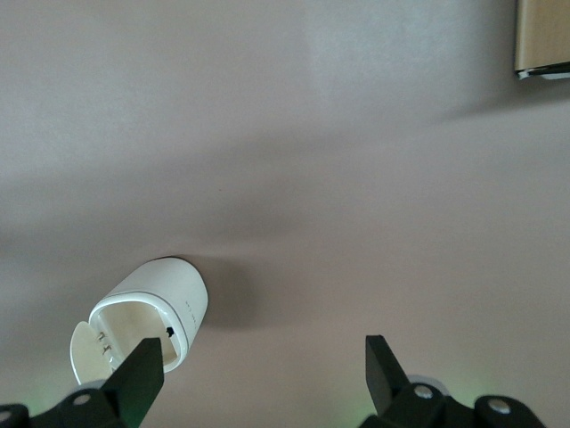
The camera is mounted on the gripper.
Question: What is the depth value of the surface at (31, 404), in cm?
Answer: Roughly 73.2 cm.

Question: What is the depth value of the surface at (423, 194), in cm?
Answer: Roughly 50.1 cm.

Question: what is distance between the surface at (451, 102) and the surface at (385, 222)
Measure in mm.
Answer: Roughly 188 mm.

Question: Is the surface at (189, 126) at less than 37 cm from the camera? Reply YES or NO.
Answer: NO.

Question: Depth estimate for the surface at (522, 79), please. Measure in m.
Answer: Roughly 0.438 m.

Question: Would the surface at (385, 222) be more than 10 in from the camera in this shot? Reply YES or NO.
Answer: YES.

